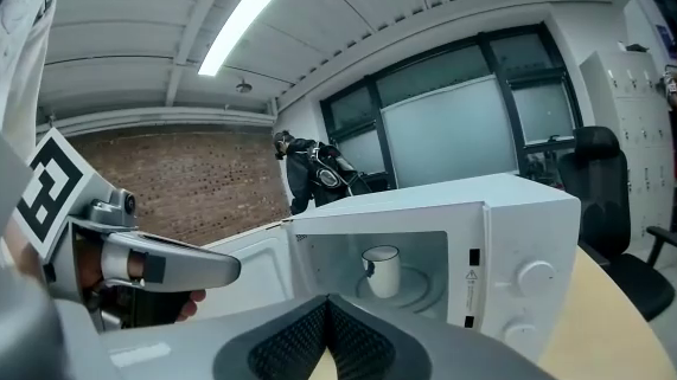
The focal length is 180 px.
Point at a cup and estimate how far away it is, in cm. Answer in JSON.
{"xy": [379, 270], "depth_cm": 32.7}
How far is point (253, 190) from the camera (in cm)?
300.7
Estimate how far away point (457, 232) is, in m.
0.185
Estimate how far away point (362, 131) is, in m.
2.606
